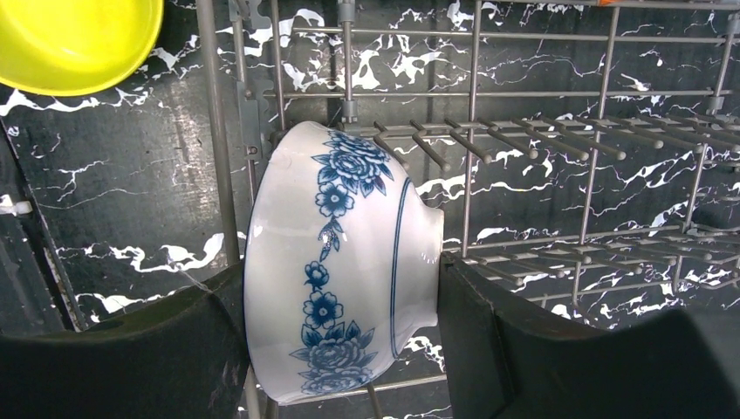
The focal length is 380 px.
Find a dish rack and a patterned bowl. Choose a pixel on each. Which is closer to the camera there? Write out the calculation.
Dish rack: at (556, 257), depth ≈ 36.1 cm
Patterned bowl: at (346, 236), depth ≈ 11.6 cm
Comparison: 11.6 < 36.1
Answer: patterned bowl
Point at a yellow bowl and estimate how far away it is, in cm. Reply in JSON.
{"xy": [75, 43], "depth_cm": 23.0}
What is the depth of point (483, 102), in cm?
30.6
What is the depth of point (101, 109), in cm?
25.1
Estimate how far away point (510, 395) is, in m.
0.07
